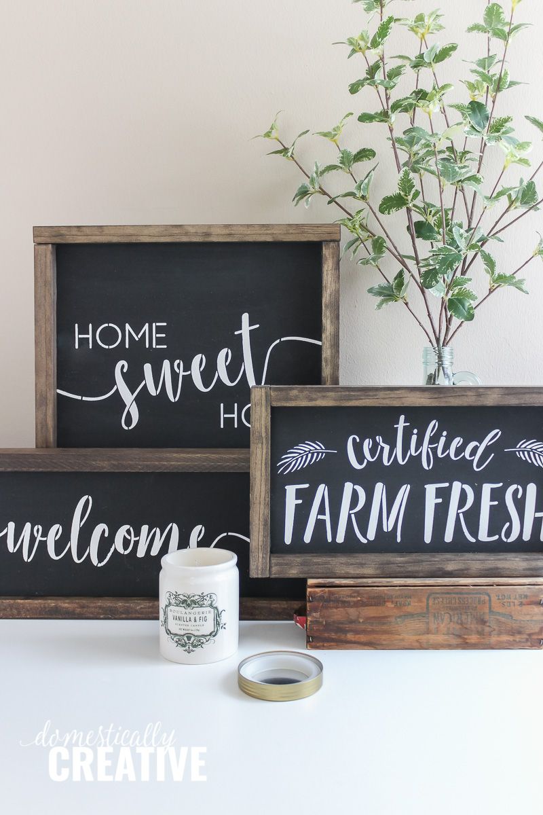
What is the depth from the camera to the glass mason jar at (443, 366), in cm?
81.5
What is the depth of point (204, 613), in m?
0.668
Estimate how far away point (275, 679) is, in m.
0.616
